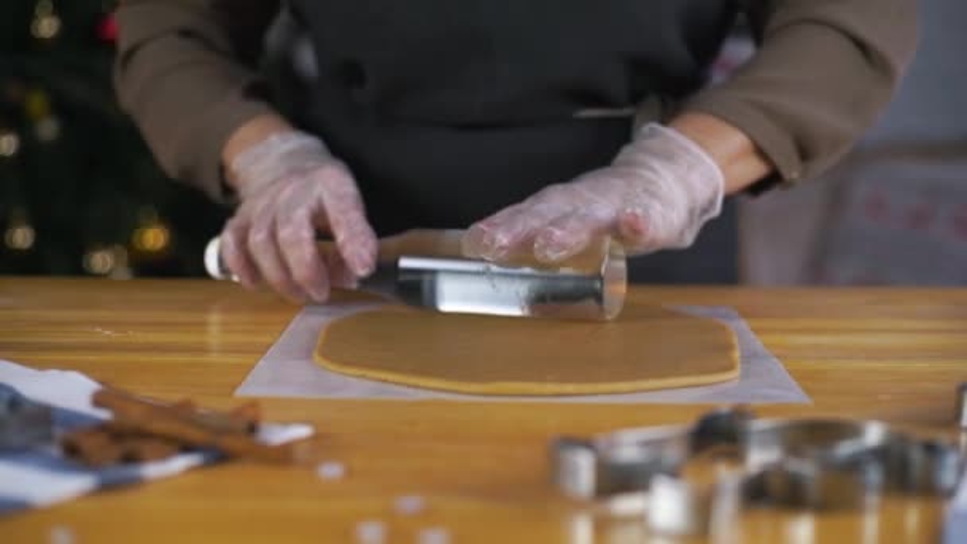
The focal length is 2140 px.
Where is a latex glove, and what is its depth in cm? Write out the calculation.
Location: (613, 204)
Opposite edges: (463, 248), (721, 172)
Size in the image = √((721 − 463)² + (248 − 172)²) = 269 px
Actual size ≈ 19.3 cm
Distance = focal length × actual size ÷ size in the image = 2140 × 19.3 ÷ 269 = 153.5 cm
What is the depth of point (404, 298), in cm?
156.0
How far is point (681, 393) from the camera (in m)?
1.311
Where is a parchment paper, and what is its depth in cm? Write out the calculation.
Location: (336, 385)
Opposite edges: (255, 366), (794, 380)
Size in the image = √((794 − 255)² + (380 − 366)²) = 539 px
Actual size ≈ 33.9 cm
Distance = focal length × actual size ÷ size in the image = 2140 × 33.9 ÷ 539 = 134.6 cm
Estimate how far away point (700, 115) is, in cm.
168.8
